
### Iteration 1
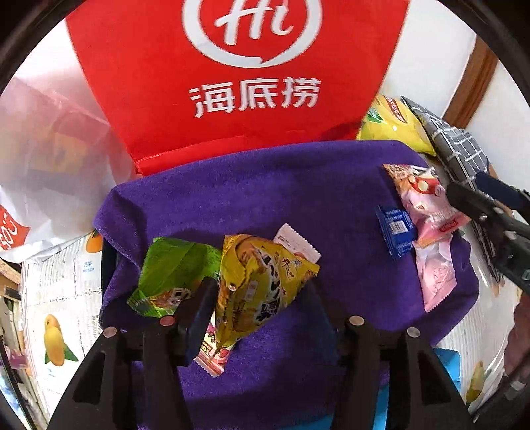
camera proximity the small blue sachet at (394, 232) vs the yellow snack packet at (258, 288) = yellow snack packet
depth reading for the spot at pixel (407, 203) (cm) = 15.1

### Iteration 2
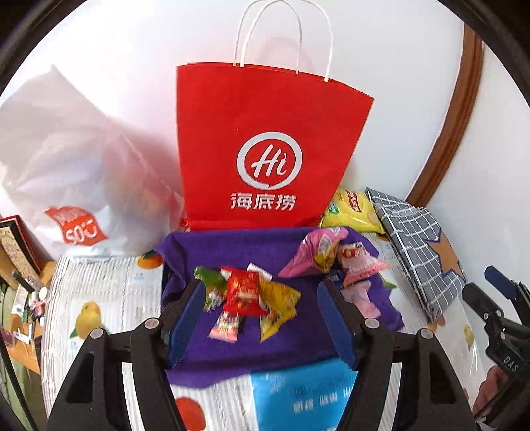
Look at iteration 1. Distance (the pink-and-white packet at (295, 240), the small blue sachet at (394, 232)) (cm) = 9.6
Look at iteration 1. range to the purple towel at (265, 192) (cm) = 18.6

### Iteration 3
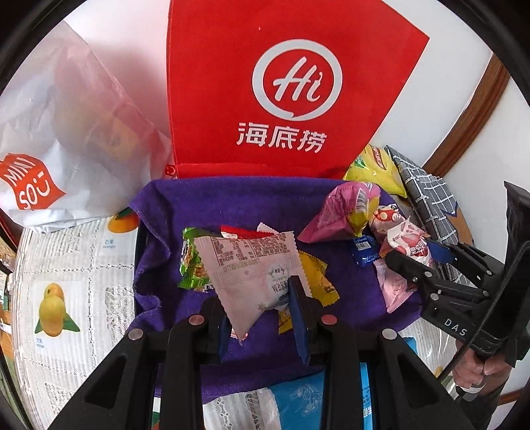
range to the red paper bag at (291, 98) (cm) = 15.6

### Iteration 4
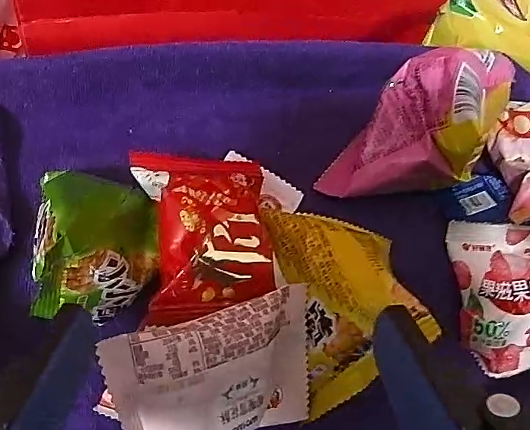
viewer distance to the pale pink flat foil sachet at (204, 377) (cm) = 13.7
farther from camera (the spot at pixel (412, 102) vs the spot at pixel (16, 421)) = spot at pixel (412, 102)
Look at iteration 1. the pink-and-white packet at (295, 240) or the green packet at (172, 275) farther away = pink-and-white packet
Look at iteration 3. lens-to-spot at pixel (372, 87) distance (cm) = 14.3
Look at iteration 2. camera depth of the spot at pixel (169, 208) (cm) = 30.2
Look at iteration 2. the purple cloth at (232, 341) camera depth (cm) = 23.3
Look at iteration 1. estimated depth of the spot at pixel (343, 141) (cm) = 17.9
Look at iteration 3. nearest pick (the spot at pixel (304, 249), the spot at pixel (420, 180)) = spot at pixel (304, 249)
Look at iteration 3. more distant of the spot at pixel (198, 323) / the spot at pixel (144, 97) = spot at pixel (144, 97)
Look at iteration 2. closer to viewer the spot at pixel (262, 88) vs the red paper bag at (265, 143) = spot at pixel (262, 88)
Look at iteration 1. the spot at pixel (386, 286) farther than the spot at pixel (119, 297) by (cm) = 3.3
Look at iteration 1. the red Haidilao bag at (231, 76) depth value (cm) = 10.7
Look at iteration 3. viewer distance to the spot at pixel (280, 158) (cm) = 21.9
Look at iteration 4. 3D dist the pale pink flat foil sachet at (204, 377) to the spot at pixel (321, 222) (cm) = 7.9
